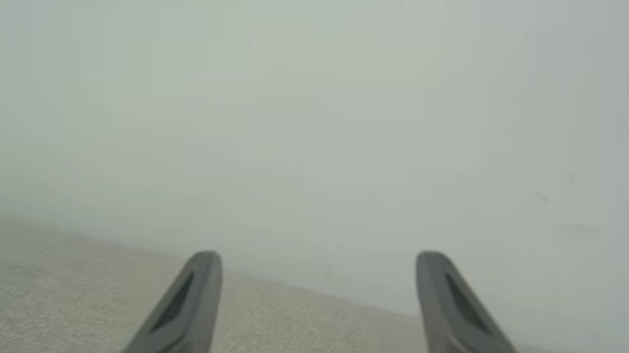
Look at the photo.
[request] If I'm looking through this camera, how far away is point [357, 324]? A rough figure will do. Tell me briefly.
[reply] Maybe 42cm.
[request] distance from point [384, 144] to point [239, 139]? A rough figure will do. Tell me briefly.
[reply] My estimate is 18cm.
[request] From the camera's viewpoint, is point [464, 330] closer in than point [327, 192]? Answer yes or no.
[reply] Yes
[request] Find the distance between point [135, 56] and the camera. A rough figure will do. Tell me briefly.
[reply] About 62cm from the camera.
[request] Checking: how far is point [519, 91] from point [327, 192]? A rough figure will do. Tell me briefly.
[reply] Estimated: 23cm.
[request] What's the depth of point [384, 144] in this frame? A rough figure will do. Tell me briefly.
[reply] I'd estimate 56cm.
